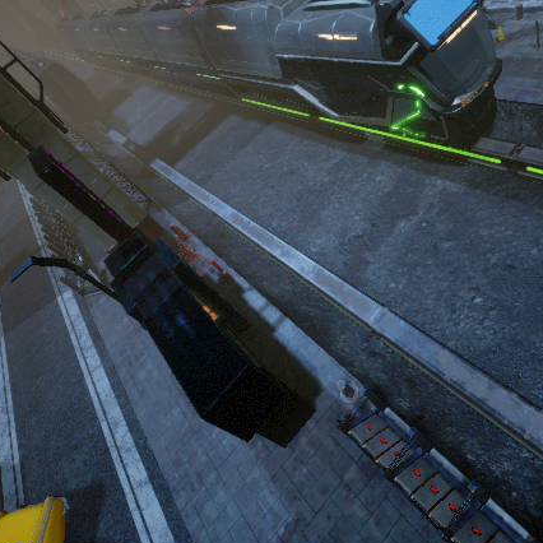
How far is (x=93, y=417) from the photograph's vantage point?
45.1ft

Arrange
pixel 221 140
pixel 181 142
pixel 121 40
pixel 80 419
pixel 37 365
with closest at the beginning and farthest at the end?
pixel 80 419 → pixel 37 365 → pixel 221 140 → pixel 181 142 → pixel 121 40

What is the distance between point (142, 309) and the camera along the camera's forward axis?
9699mm

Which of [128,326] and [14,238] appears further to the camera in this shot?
[14,238]

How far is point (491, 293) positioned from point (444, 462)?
14.9 ft

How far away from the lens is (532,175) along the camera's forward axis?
37.5 ft

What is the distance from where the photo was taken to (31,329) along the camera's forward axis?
18756 mm

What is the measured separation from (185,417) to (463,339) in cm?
769

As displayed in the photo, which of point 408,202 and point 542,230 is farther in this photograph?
point 408,202

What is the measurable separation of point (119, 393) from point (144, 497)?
3559mm

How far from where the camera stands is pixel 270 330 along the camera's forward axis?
12076 millimetres

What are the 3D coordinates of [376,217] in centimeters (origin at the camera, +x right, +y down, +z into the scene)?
(370, -194, 1388)

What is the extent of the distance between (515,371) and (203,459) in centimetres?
778

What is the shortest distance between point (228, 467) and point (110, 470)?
390 cm

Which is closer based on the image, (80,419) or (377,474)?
(377,474)

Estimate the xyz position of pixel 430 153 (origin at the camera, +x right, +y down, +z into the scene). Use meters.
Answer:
(5.85, -4.36, 14.20)

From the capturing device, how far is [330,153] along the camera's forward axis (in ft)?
56.4

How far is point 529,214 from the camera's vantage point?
11060 mm

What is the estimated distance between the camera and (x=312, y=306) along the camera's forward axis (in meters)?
12.9

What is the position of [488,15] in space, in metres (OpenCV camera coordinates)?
(9.11, -10.71, 15.36)

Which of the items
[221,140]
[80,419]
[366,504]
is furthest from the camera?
[221,140]

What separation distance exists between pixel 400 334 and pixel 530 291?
3.45m

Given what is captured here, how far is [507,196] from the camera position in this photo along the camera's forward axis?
11707mm
